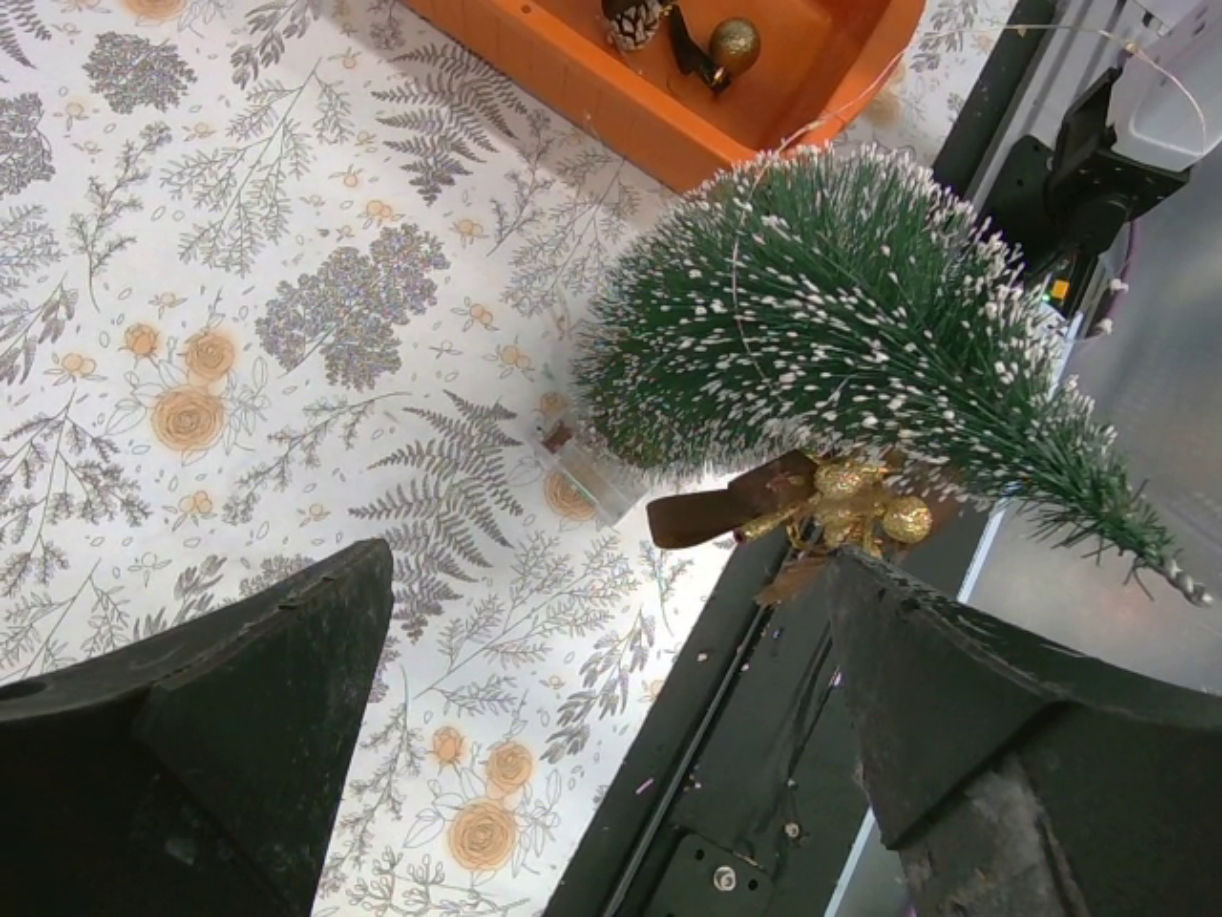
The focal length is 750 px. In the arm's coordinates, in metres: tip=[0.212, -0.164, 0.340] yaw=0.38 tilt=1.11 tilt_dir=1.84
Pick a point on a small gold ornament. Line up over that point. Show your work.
Small gold ornament: at (905, 516)
Spot straight below the gripper: (494, 612)
Gap right in the image: about 0.101 m
Gap up in the image: about 0.021 m
Image right, in the arm's axes = (cos(yaw), sin(yaw)) = (cos(0.38), sin(0.38)) = (0.929, 0.371)
Image up, in the arm's axes = (-sin(yaw), cos(yaw)) = (-0.371, 0.929)
Move = gap right * image right + gap up * image up = 0.101 * (0.929, 0.371) + 0.021 * (-0.371, 0.929) = (0.086, 0.057) m
New position = tip + move = (0.212, -0.164) + (0.086, 0.057) = (0.298, -0.107) m
Length of the move = sqrt(0.086^2 + 0.057^2) = 0.103 m
Lined up before the move (within 0.02 m)? 0.103 >= 0.02, so no
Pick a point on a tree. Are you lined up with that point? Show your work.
Tree: at (821, 304)
Spot straight below the gripper: (494, 612)
Gap right in the image: about 0.043 m
Gap up in the image: about 0.053 m
Image right, in the arm's axes = (cos(yaw), sin(yaw)) = (cos(0.38), sin(0.38)) = (0.929, 0.371)
Image up, in the arm's axes = (-sin(yaw), cos(yaw)) = (-0.371, 0.929)
Move = gap right * image right + gap up * image up = 0.043 * (0.929, 0.371) + 0.053 * (-0.371, 0.929) = (0.020, 0.065) m
New position = tip + move = (0.212, -0.164) + (0.020, 0.065) = (0.232, -0.099) m
Length of the move = sqrt(0.020^2 + 0.065^2) = 0.068 m
Lined up (within 0.02 m)? 0.068 >= 0.02, so no
